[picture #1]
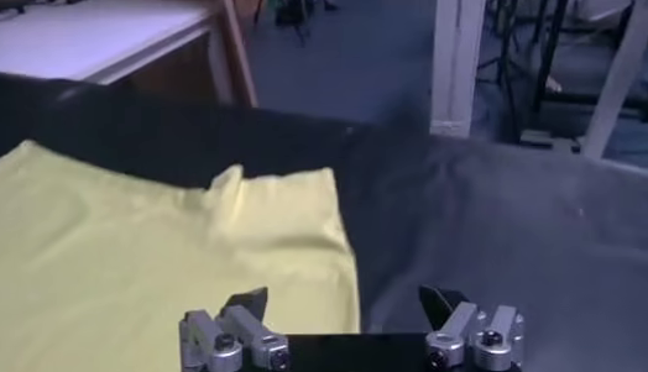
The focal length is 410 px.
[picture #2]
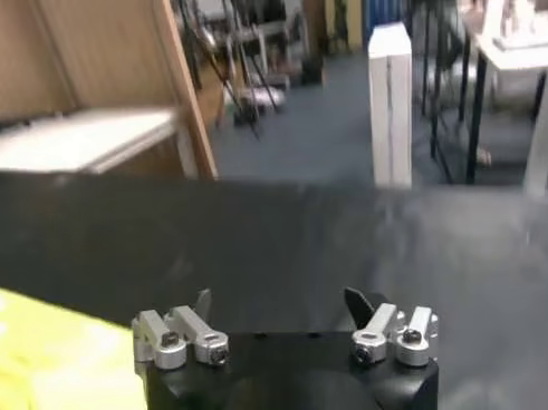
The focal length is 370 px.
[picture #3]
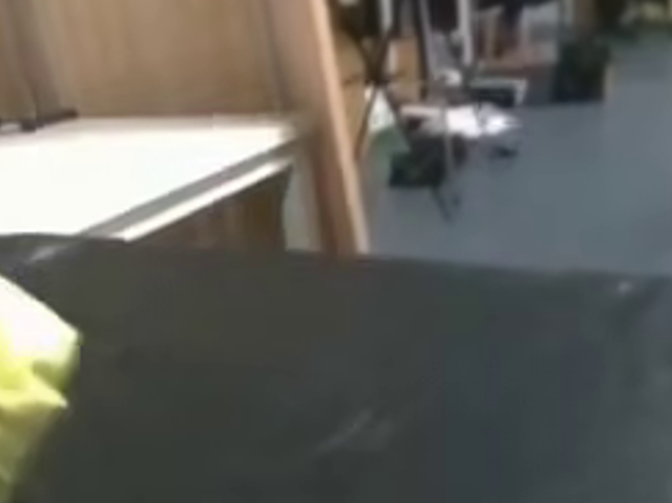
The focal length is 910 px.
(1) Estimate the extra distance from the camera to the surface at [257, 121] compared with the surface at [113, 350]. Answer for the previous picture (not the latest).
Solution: 11.7 ft
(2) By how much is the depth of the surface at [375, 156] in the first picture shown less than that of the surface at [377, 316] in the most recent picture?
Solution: 0.4 ft
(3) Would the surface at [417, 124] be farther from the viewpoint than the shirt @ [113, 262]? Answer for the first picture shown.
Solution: yep
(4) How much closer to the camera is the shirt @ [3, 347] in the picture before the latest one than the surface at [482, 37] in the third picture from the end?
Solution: 8.9 ft
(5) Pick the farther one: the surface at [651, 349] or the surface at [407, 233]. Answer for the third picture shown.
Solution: the surface at [407, 233]
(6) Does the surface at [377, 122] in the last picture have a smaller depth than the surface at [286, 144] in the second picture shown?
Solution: nope
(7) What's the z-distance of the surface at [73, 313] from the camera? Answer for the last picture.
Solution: 2.3 ft
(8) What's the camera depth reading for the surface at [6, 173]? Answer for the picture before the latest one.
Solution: 2.9 ft
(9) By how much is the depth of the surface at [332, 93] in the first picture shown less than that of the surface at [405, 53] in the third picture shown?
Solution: 6.7 ft
